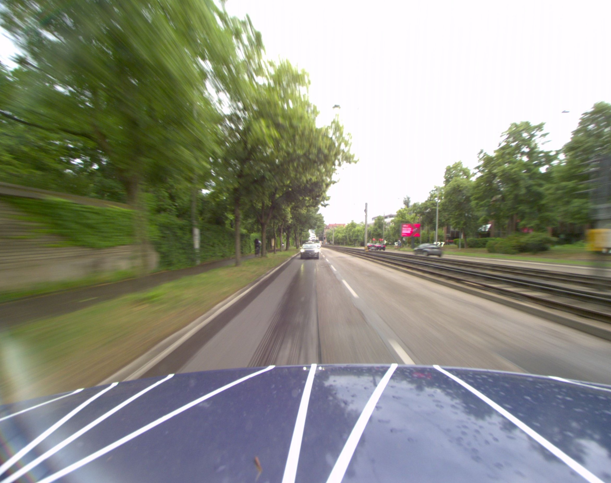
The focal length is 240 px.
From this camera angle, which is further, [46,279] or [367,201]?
[367,201]

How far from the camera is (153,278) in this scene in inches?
382

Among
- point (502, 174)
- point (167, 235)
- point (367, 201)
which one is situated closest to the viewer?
point (167, 235)

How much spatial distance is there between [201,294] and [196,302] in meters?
0.87

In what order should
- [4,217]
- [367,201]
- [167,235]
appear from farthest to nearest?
[367,201] > [167,235] > [4,217]

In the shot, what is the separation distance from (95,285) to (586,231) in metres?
51.2

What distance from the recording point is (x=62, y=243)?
6.82 metres

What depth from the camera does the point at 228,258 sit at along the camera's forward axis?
19.4 m

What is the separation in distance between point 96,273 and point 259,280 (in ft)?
17.2

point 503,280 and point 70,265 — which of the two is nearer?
point 70,265

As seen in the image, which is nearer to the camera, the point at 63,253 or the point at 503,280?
the point at 63,253

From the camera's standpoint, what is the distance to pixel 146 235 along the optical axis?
9.84 metres

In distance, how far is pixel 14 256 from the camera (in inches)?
225

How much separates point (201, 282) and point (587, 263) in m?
24.3

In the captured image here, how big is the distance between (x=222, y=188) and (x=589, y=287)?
1309cm

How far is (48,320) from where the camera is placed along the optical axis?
4.74 metres

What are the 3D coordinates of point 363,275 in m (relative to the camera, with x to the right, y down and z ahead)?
(2.73, 1.60, 10.99)

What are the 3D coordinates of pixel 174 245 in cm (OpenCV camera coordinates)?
(-628, 18, 1175)

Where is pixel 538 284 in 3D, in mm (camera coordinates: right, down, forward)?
(7830, 1455, 7672)

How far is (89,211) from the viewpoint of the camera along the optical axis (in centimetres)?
742

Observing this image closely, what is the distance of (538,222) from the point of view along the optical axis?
24.5m

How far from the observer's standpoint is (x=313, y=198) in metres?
20.5

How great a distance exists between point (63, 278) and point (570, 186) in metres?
32.6
